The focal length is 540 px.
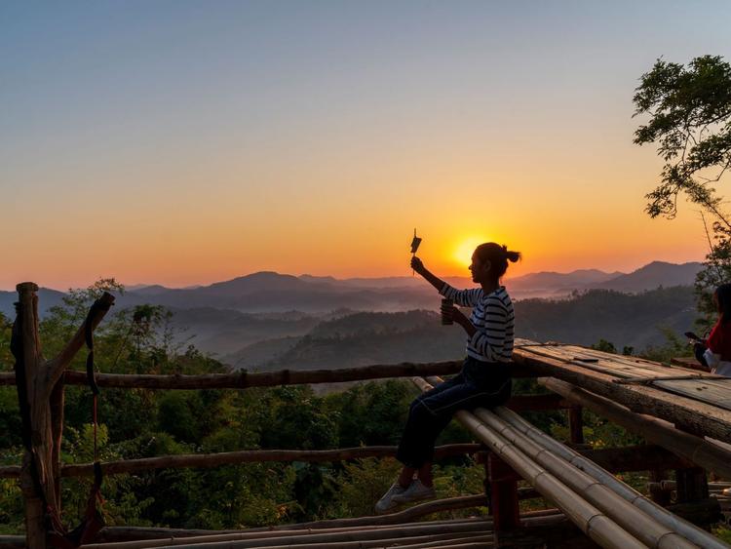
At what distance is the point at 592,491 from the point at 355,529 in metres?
2.08

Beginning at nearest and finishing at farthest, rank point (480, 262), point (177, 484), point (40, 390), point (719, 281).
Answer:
1. point (40, 390)
2. point (480, 262)
3. point (177, 484)
4. point (719, 281)

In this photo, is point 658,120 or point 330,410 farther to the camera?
point 330,410

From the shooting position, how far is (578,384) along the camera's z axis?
10.0 ft

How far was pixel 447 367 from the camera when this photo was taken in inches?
154

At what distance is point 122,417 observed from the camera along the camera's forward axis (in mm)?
15508

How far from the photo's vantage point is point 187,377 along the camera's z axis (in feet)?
12.0

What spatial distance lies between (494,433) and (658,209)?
14395mm

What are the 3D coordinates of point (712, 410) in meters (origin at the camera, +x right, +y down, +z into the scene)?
(1.32, 0.52, 2.07)

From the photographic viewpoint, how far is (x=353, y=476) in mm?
15219

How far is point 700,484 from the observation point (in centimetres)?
370

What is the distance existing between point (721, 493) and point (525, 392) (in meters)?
19.4

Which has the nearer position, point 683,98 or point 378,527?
point 378,527

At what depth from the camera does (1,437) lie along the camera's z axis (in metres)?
13.7

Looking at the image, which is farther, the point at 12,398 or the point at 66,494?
the point at 12,398

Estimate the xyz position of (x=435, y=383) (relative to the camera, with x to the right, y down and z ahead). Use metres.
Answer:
(0.57, 0.90, 4.50)

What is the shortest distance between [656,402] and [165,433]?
15.1m

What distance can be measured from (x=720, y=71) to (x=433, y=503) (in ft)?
45.2

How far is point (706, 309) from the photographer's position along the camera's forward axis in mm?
16203

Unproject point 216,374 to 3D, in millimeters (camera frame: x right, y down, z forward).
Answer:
(-1015, 686, 3723)

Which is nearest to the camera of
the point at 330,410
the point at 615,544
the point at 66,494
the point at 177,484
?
the point at 615,544

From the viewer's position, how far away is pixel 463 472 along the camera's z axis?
17.2m

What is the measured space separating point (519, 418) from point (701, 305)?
15.9m
